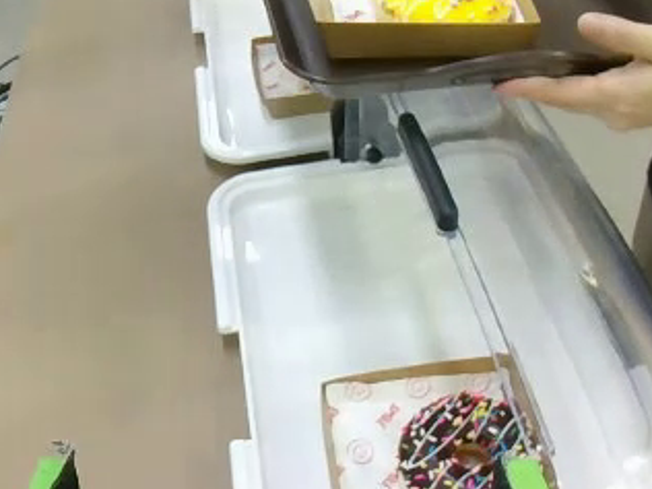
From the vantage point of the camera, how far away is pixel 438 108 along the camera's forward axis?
0.768m

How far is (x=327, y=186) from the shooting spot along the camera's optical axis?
0.684 meters

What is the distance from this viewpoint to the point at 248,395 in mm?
524

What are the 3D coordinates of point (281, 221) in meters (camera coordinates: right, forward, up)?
(-0.039, 0.663, 0.020)

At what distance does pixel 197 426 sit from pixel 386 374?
14.2 centimetres

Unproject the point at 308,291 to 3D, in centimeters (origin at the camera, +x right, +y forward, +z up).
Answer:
(-1.4, 60.4, -3.8)

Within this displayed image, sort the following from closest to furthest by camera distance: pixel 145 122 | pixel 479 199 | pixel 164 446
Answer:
pixel 164 446
pixel 479 199
pixel 145 122

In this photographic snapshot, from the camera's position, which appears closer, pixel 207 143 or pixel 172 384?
pixel 172 384

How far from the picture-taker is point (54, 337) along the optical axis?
0.590 metres

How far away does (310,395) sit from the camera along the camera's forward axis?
20.98 inches

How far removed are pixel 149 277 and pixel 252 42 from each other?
36.6 centimetres

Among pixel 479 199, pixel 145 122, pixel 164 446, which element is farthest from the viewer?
pixel 145 122

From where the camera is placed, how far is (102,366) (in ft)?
1.861

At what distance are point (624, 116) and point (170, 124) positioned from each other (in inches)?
20.21

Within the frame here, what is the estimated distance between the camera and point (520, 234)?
64.4 cm

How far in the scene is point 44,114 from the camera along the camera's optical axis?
824 millimetres

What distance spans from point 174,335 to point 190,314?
24mm

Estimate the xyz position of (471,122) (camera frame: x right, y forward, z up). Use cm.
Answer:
(14.9, 74.8, 12.4)

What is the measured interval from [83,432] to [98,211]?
0.248 m

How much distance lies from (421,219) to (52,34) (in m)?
0.626

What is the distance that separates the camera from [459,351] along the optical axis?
0.551 m

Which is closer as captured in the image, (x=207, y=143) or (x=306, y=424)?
(x=306, y=424)

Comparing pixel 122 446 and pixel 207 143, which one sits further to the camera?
pixel 207 143
